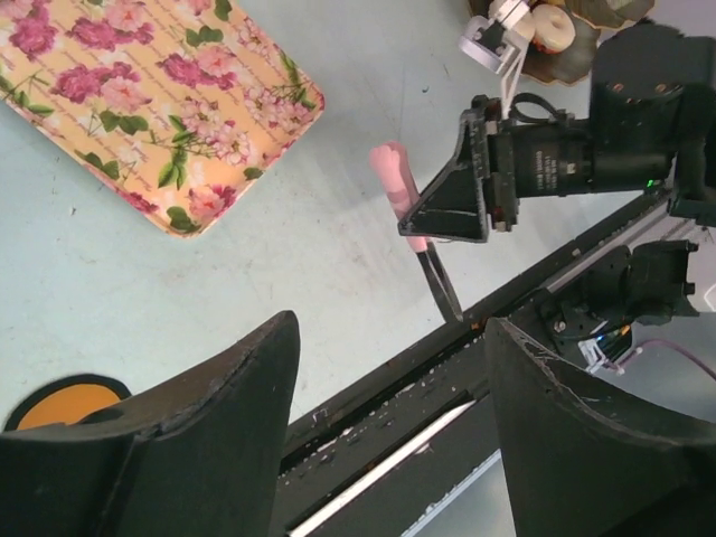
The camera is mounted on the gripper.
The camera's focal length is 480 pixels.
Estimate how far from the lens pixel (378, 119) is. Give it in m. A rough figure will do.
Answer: roughly 0.54 m
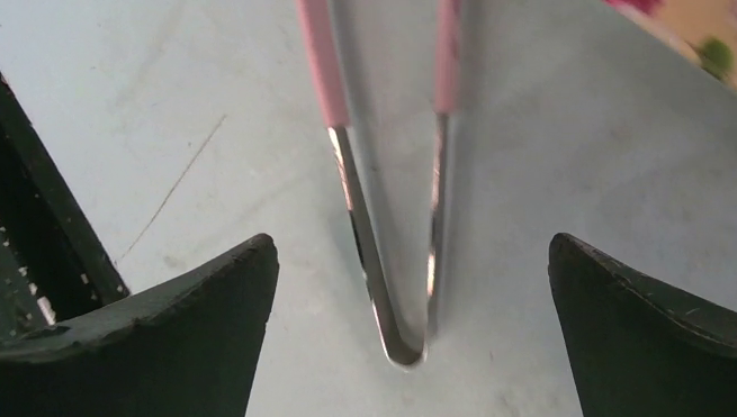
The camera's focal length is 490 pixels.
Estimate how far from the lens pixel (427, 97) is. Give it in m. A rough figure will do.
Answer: roughly 0.17 m
